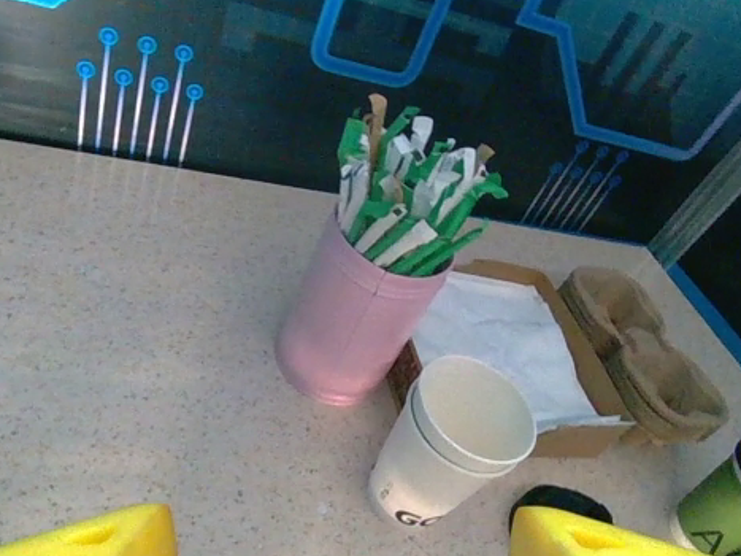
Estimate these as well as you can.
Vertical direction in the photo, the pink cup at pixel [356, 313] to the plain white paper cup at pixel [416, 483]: down.
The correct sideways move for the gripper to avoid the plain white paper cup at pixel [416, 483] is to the left.
